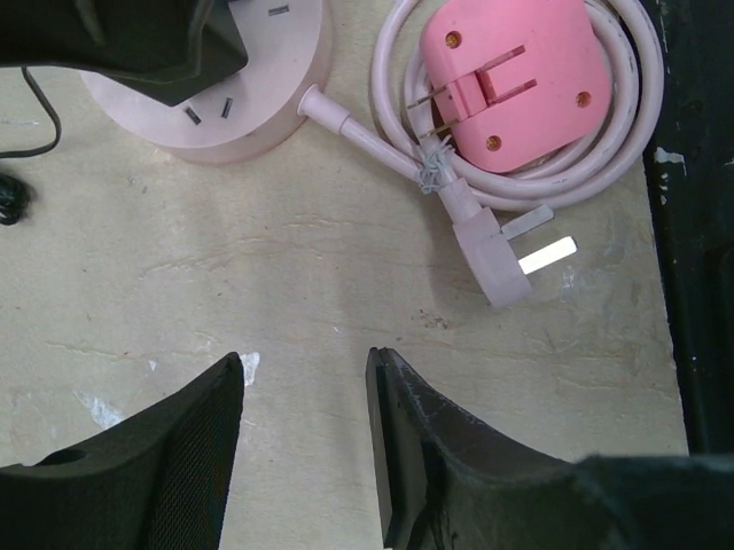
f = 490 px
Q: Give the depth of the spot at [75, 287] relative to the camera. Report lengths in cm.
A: The camera is 21.9 cm from the spot at [75, 287].
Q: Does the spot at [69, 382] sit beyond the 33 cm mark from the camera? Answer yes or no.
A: No
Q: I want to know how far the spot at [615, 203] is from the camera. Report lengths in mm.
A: Estimated at 205 mm.
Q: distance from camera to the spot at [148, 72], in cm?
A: I'd say 12.6 cm.
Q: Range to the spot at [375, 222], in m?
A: It's roughly 0.210 m from the lens.
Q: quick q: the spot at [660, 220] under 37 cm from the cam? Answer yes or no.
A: Yes
